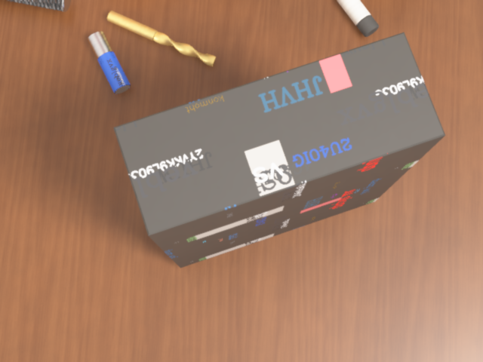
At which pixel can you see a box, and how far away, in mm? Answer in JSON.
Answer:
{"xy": [279, 150], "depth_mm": 397}

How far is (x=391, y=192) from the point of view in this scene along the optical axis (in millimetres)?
612

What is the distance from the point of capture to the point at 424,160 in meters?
0.616

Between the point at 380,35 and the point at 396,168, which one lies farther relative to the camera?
the point at 380,35

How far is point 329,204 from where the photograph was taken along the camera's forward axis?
52.0cm

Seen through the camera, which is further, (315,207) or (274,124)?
(315,207)

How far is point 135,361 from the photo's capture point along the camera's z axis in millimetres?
588

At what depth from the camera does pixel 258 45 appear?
2.079 ft

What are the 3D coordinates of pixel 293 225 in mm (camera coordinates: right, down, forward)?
(38, 32, 573)

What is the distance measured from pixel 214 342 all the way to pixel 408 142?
261 millimetres

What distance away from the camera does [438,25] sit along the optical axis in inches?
25.08

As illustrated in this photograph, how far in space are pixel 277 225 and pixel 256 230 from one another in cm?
1.9

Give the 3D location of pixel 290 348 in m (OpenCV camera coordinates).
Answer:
(0.037, 0.126, 0.590)

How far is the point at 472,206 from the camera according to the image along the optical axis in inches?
24.00

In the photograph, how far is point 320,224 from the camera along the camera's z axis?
0.607 m

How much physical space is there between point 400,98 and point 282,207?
0.099m

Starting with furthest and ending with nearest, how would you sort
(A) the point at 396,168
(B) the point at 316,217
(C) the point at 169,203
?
(B) the point at 316,217 → (A) the point at 396,168 → (C) the point at 169,203

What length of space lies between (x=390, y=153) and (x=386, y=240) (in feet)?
0.719
